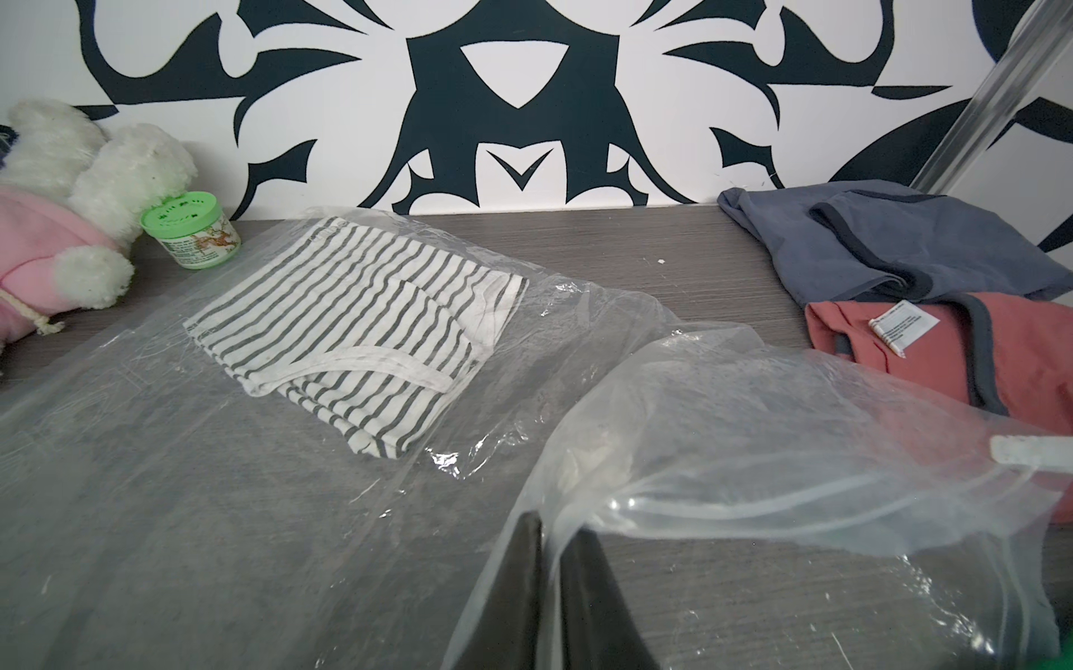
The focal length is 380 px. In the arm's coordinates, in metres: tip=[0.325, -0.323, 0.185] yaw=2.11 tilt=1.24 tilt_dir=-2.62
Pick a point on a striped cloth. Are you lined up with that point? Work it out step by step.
Striped cloth: pixel (363, 326)
Going straight down, the gripper lands at: (531, 635)
Offset right in the picture ≈ -0.165 m
Offset up in the picture ≈ 0.217 m
Picture right, in the arm's axes = (cos(yaw), sin(yaw)) = (cos(2.11), sin(2.11)) = (-0.513, 0.858)
Picture up, in the arm's axes = (-sin(yaw), cos(yaw)) = (-0.858, -0.513)
Move = offset right * picture right + offset up * picture up = -0.165 * (-0.513, 0.858) + 0.217 * (-0.858, -0.513) = (-0.102, -0.253) m
Target = tip + move = (0.325, -0.323) + (-0.102, -0.253) = (0.223, -0.576) m
Length of the move = sqrt((-0.102)^2 + (-0.253)^2) = 0.273 m
Lined up (within 0.02 m)? 0.273 >= 0.02, so no
